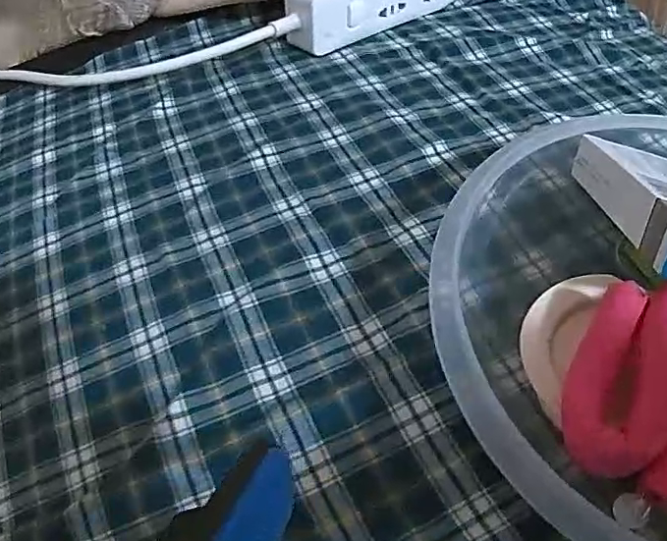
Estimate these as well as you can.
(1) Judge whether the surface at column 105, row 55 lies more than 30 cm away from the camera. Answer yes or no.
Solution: Yes.
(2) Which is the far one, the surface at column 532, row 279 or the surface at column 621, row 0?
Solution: surface at column 621, row 0
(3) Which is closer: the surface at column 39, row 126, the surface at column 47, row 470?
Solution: surface at column 47, row 470
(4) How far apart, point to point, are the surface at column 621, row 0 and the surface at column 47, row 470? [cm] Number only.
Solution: 49.5
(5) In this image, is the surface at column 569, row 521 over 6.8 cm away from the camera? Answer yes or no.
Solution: Yes.
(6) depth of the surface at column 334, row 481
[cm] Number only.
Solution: 18.3
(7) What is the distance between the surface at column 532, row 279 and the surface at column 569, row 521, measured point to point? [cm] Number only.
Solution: 11.6
